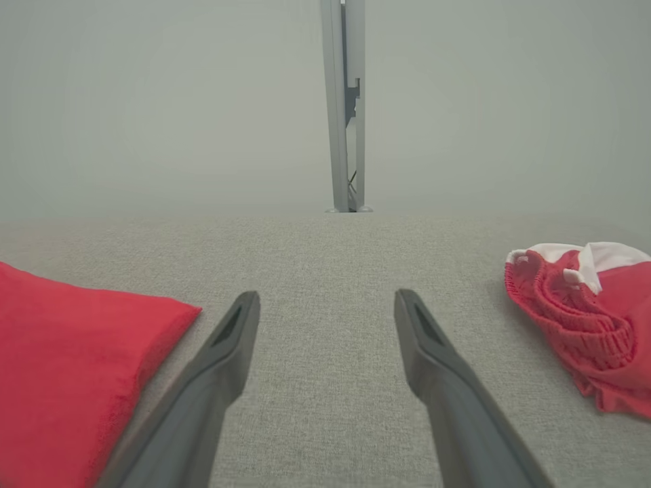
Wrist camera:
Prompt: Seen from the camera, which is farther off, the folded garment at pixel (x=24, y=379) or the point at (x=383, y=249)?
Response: the point at (x=383, y=249)

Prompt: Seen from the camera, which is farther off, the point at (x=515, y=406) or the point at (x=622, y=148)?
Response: the point at (x=622, y=148)

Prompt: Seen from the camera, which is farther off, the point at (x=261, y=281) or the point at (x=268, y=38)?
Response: the point at (x=268, y=38)

